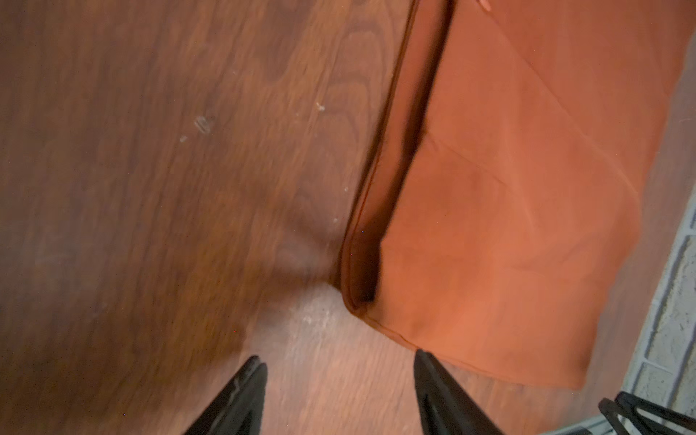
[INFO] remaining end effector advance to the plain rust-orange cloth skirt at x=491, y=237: 7.3 centimetres
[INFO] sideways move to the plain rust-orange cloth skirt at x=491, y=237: 9.5 centimetres right
